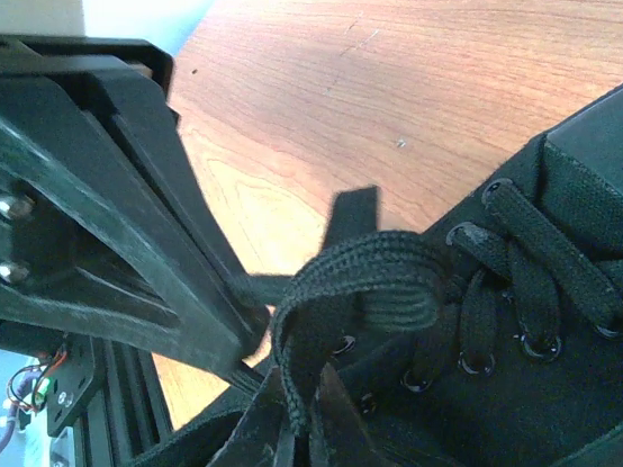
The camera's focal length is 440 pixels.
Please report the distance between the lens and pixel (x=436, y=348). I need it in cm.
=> 11.6 cm
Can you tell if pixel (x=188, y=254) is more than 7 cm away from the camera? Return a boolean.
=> True
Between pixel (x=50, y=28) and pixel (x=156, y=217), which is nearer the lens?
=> Pixel (x=156, y=217)
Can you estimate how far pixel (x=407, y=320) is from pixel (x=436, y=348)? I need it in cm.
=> 4.3 cm
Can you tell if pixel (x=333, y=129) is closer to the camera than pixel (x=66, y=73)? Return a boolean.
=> False
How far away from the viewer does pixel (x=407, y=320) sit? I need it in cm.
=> 7.9 cm
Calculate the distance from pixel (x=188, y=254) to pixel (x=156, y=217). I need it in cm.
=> 1.1 cm
